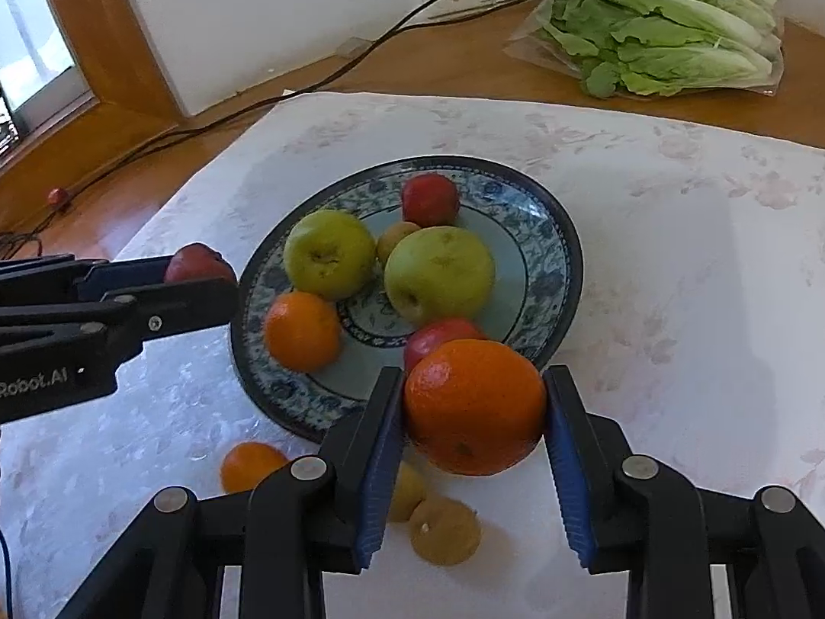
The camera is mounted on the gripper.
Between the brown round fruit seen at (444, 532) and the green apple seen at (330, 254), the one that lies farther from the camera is the green apple.
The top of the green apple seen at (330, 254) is forty-eight millimetres above the table.
